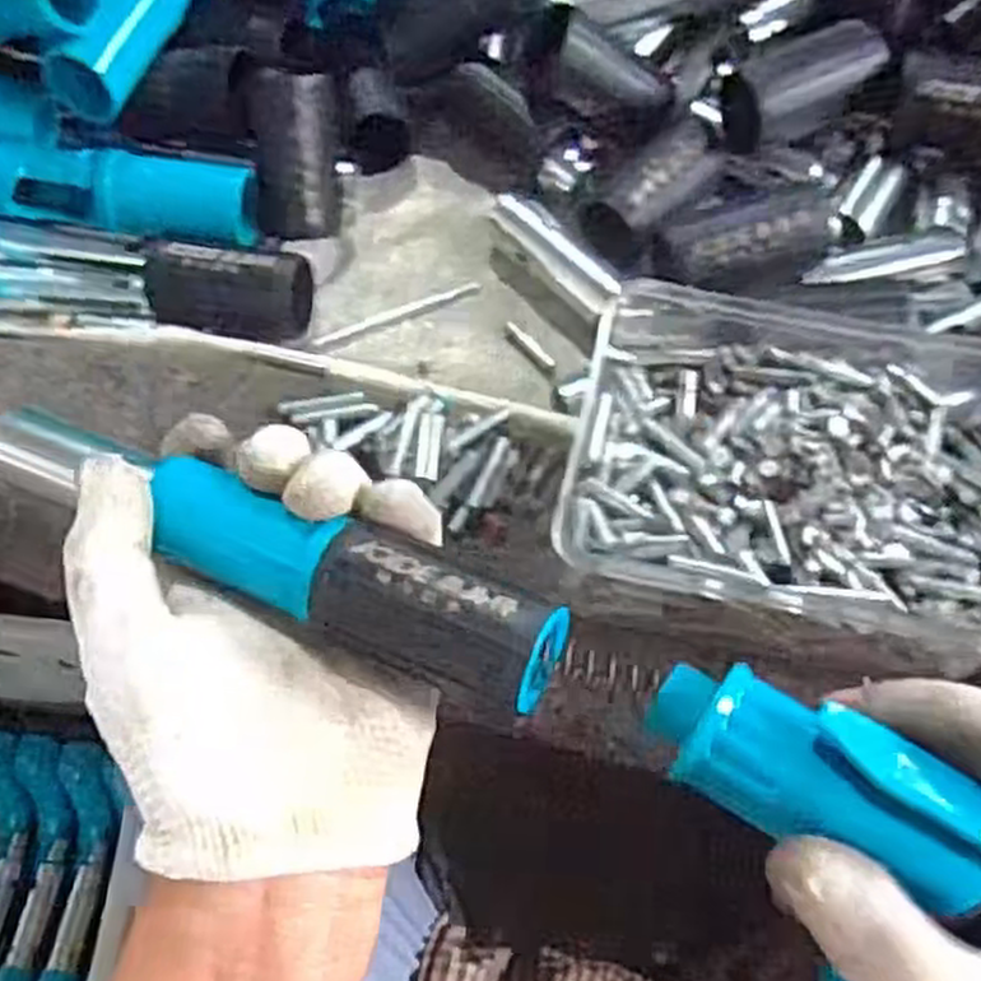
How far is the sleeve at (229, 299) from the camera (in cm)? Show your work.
Edges: (143, 284), (314, 298)
True size ≈ 6.8 cm
Size in the image = √((314 - 143)² + (298 - 284)²) = 172 px
Focal length ≈ 1000 px
Depth = focal length × true size / size in the image = 1000 × 6.8 / 172 = 39.5 cm
